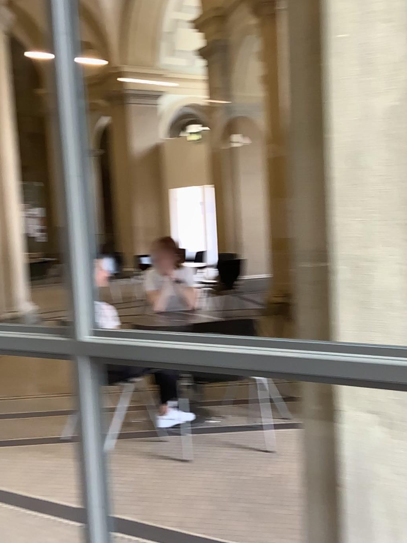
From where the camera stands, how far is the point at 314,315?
184 cm

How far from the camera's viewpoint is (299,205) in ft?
6.07

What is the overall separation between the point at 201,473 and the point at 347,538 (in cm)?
193

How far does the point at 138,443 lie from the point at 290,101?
275 cm

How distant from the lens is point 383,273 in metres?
1.56

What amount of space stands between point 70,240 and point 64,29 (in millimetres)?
486

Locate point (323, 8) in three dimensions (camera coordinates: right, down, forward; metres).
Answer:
(0.32, -0.71, 1.70)

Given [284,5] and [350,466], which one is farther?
[284,5]

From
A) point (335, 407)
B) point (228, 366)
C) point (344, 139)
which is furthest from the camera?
point (335, 407)

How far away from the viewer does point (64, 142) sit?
1.47 metres

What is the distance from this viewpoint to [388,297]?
156cm

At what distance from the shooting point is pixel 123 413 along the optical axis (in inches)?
176

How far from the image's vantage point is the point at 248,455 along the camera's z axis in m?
3.74

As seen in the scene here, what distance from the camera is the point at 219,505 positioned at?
312cm

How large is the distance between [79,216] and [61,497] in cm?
235

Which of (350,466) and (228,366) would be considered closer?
(228,366)

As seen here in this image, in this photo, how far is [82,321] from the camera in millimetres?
1530

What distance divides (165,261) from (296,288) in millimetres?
3108

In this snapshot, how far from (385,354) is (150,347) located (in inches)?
21.3

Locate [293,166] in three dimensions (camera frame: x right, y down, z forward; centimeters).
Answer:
(27, -31, 186)

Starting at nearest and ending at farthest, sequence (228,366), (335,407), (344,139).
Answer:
(228,366)
(344,139)
(335,407)

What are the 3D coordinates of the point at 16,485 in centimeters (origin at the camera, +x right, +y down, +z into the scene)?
(-103, 117, 350)
